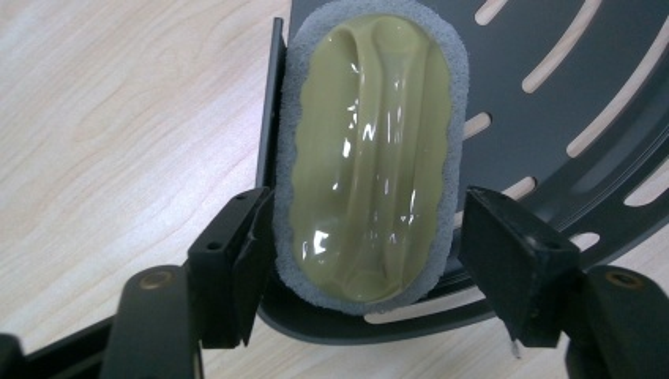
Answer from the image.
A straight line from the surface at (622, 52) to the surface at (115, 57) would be 24.6 cm long.
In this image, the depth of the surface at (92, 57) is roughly 16.0 cm.
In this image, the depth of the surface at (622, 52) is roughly 16.9 cm.
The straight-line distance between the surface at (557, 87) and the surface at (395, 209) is 11.1 cm.
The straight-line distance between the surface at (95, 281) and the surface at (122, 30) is 12.3 cm.
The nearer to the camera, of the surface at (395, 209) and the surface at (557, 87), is the surface at (395, 209).
